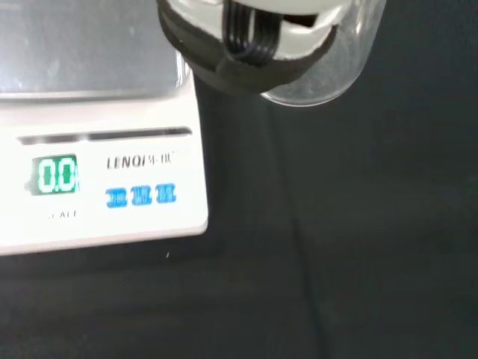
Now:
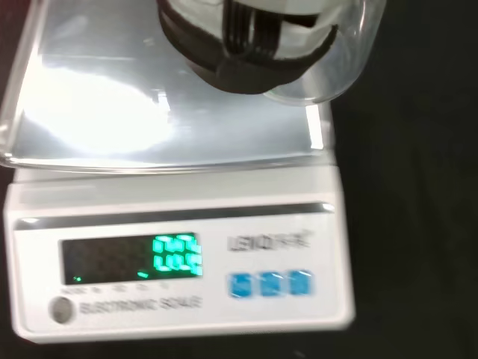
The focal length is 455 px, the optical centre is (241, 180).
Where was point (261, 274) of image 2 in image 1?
[133, 188]
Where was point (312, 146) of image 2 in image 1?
[175, 81]
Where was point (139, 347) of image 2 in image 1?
[27, 260]
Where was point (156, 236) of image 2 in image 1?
[42, 159]
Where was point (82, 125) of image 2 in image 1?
out of view
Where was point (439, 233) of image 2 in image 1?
[287, 162]
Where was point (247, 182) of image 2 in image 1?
[121, 111]
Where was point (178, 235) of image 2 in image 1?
[61, 157]
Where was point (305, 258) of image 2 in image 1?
[172, 173]
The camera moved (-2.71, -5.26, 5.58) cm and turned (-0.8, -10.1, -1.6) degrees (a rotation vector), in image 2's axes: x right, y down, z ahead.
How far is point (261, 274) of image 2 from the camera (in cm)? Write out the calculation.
Same point in image 1: (133, 188)
Lens distortion: small
With the camera's turn undone = (133, 188) rotated by (0.8, 10.1, 1.6) degrees = (215, 180)
Parallax in y = 180 - 274 = -94 px
Pixels from centre = 180 - 180 = 0 px
Depth = (focal length × move down - pixels from centre × move ahead) / parallax = (455 × (-5.26) - 0 × 5.58) / (-94) = (-2393.3 - 0) / (-94) = -2393.3 / (-94) = 25.5 cm
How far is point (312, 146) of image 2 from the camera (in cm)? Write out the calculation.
Same point in image 1: (175, 81)
Lens distortion: small
With the camera's turn undone = (175, 81) rotated by (0.8, 10.1, 1.6) degrees = (258, 75)
Parallax in y = 75 - 146 = -71 px
Pixels from centre = 75 - 180 = -105 px
Depth = (focal length × move down - pixels from centre × move ahead) / parallax = (455 × (-5.26) - (-105) × 5.58) / (-71) = (-2393.3 - (-585.9)) / (-71) = -1807.4 / (-71) = 25.5 cm
